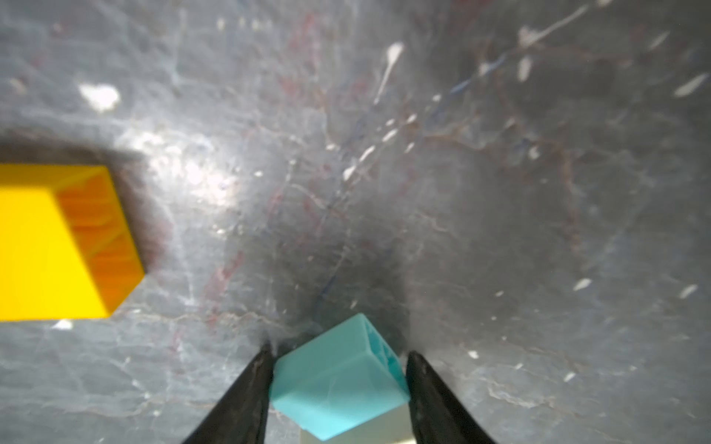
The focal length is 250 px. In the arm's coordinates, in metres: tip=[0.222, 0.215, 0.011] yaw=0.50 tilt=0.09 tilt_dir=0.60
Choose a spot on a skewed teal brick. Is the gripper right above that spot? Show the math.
Skewed teal brick: at (330, 387)
Where the gripper would land: (343, 364)
Error right in the picture ≈ -0.005 m
Error up in the picture ≈ 0.004 m
Picture right, in the arm's axes = (cos(yaw), sin(yaw)) = (cos(0.50), sin(0.50)) = (0.878, 0.479)
Picture up, in the arm's axes = (-sin(yaw), cos(yaw)) = (-0.479, 0.878)
Move = error right × picture right + error up × picture up = -0.005 × (0.878, 0.479) + 0.004 × (-0.479, 0.878) = (-0.006, 0.001) m
Goal = tip + move = (0.222, 0.215) + (-0.006, 0.001) = (0.216, 0.216) m
Length of the move = √((-0.006)² + 0.001²) = 0.006 m
Lined up (within 0.02 m)? 0.006 < 0.02, so yes
